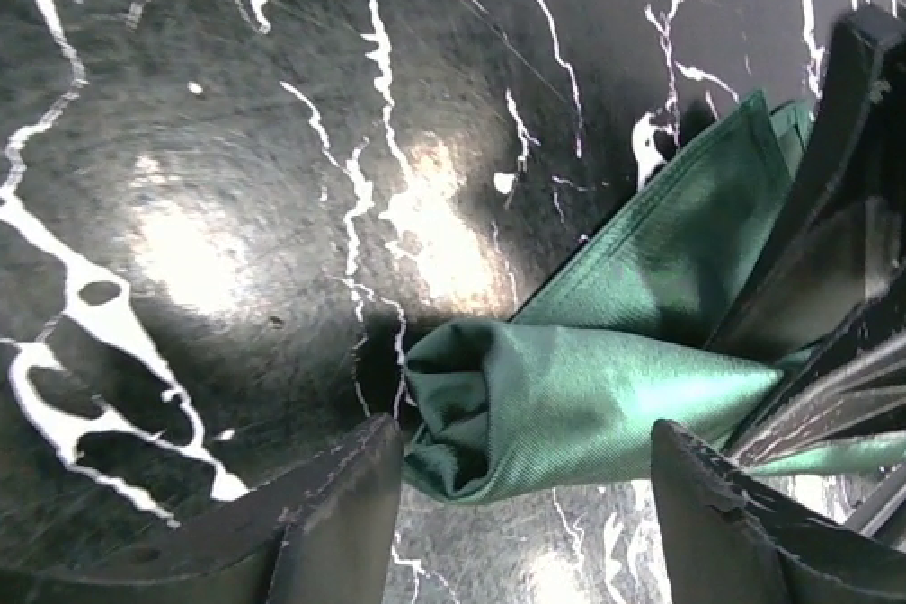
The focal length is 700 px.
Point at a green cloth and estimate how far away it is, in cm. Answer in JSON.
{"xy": [547, 398], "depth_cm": 16.8}
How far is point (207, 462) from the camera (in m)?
0.147
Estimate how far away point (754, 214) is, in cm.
24.2
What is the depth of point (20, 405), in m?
0.126
